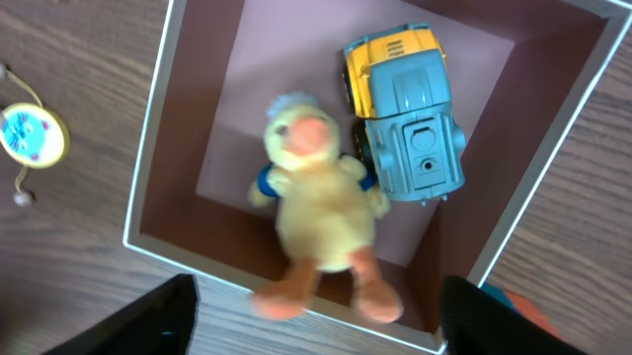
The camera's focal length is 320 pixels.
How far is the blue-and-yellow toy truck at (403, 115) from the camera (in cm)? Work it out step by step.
Actual size ≈ 10.3 cm
Opposite edges: (383, 32), (425, 203)
Size in pixels = sqrt((425 - 383)^2 + (203 - 32)^2) = 176 px
Distance from the camera = focal length * actual size / size in pixels = 320 * 10.3 / 176 = 18.7 cm
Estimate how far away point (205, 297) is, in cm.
29.2
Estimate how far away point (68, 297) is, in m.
0.304
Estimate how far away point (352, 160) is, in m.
0.200
